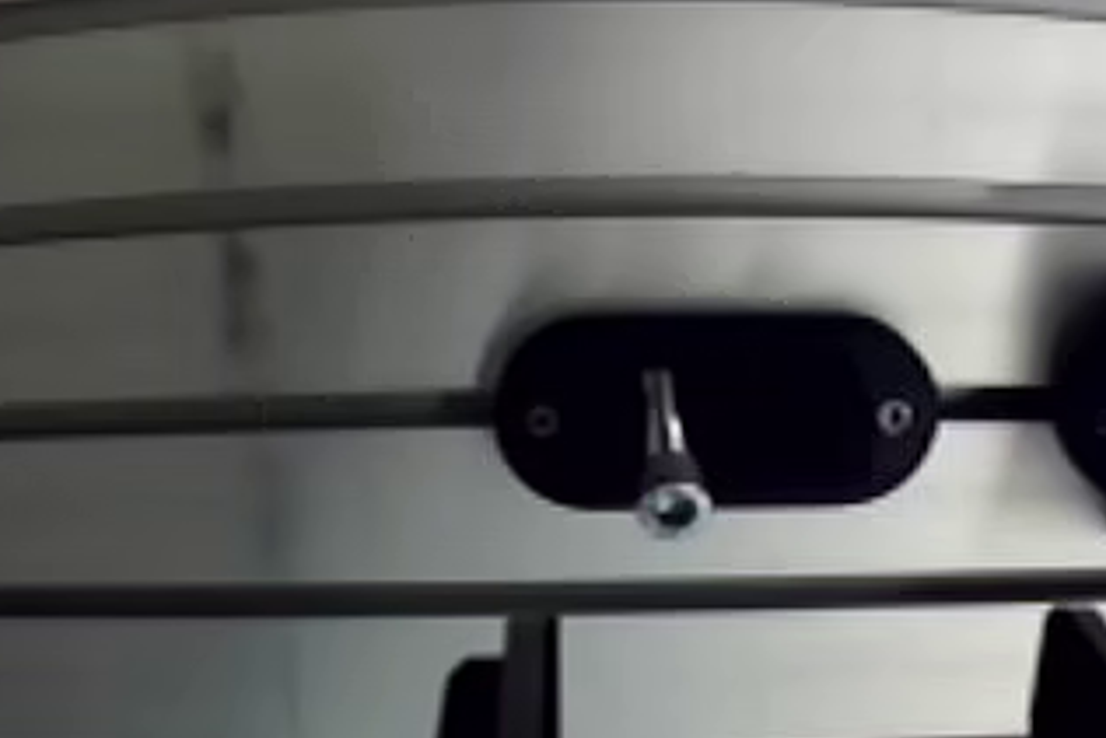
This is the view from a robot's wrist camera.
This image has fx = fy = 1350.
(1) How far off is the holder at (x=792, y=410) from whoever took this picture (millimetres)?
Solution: Approx. 304 millimetres
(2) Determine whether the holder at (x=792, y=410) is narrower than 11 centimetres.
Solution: Yes
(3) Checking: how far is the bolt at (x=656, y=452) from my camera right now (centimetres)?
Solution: Approx. 27.4 centimetres
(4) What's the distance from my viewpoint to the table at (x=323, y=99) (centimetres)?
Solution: Approx. 29.0 centimetres
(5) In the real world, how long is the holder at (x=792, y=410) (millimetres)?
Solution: Approx. 105 millimetres
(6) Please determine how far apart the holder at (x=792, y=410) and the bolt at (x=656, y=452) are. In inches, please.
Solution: Approx. 1.8 inches
